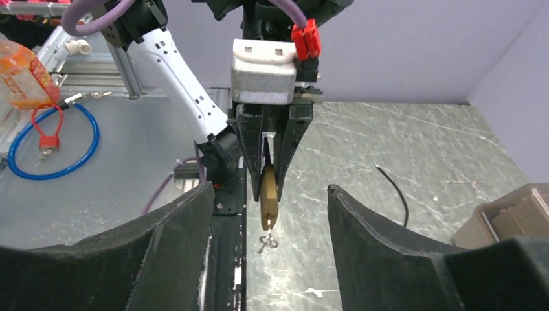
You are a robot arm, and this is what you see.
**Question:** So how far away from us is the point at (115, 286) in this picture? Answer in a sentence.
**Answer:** Looking through the camera, the point at (115, 286) is about 2.4 inches away.

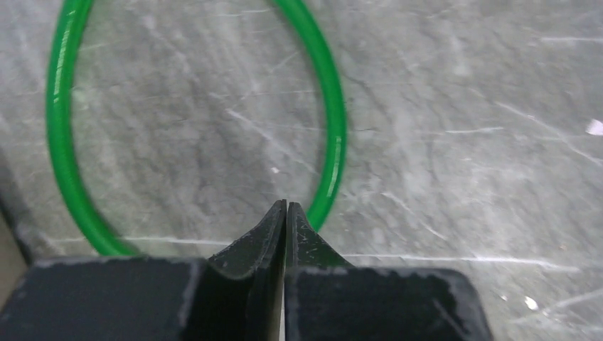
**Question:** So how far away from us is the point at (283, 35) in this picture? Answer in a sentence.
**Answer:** Looking through the camera, the point at (283, 35) is about 7.0 inches away.

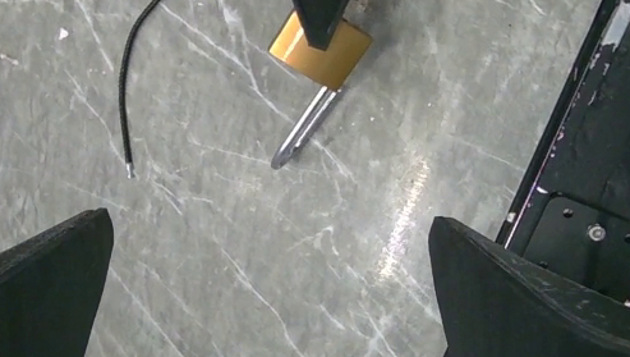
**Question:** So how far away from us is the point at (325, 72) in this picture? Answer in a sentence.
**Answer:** Looking through the camera, the point at (325, 72) is about 14.9 inches away.

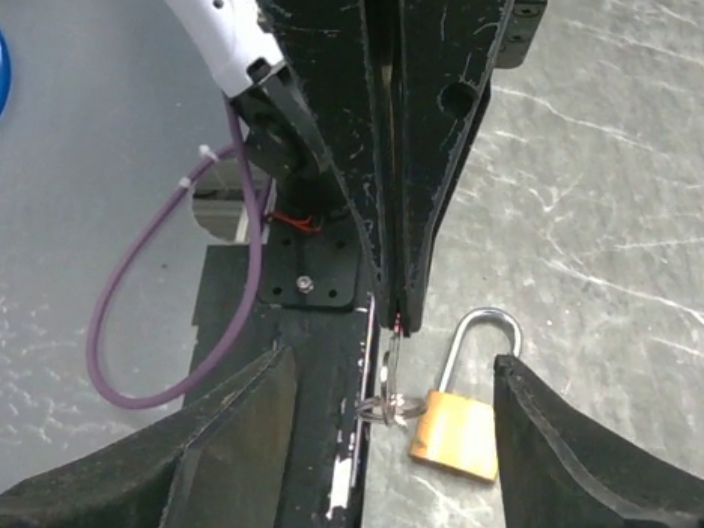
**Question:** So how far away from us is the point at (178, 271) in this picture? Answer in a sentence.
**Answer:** Looking through the camera, the point at (178, 271) is about 19.6 inches away.

